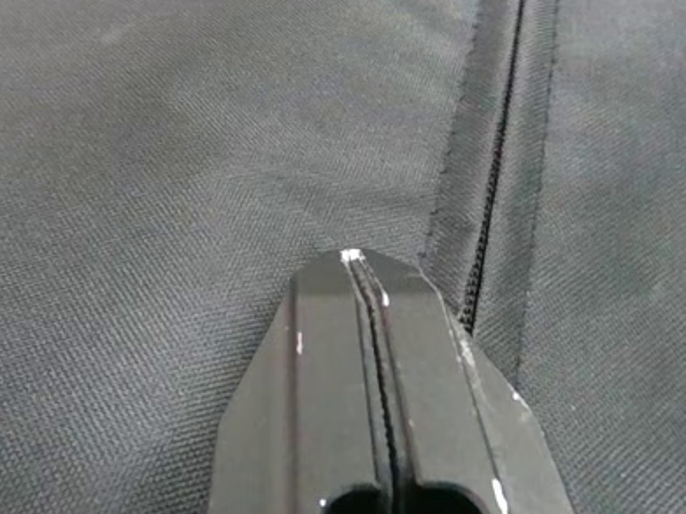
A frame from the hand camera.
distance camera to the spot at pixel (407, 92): 12.6 cm
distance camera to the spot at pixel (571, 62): 13.3 cm
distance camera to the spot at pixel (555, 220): 11.0 cm
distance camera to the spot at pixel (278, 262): 10.1 cm
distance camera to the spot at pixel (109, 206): 10.6 cm
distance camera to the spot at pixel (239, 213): 10.6 cm
